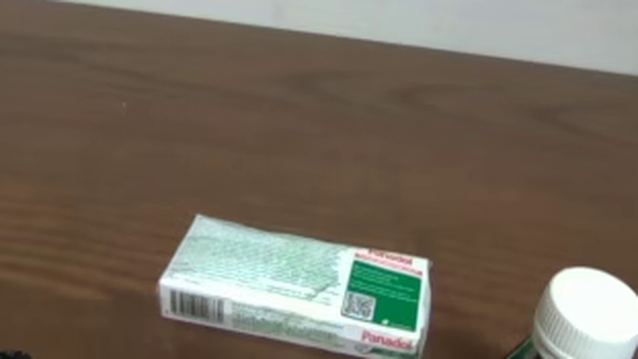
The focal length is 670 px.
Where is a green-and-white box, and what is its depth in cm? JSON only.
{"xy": [302, 290], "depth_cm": 30.4}
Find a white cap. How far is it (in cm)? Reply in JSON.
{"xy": [589, 325], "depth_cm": 19.3}
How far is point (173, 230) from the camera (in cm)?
37.0
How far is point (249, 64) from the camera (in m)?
0.554
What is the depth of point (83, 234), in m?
0.359
